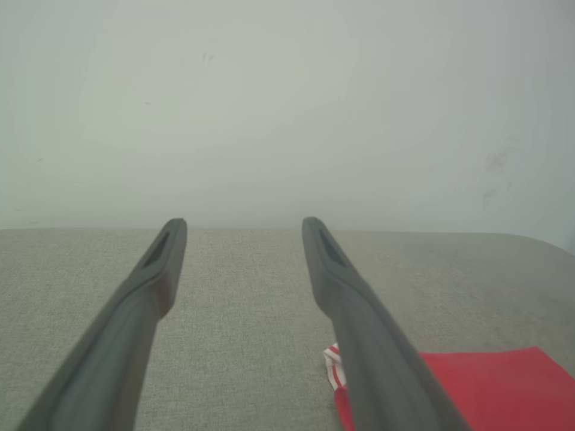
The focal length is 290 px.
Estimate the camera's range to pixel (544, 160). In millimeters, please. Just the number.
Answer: 812
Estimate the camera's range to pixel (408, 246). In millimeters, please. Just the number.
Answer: 484
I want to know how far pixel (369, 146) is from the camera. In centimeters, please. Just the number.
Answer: 66.2
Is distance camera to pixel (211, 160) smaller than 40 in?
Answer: Yes.
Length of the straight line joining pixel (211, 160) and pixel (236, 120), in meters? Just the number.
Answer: 0.094
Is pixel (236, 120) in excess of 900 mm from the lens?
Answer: No.
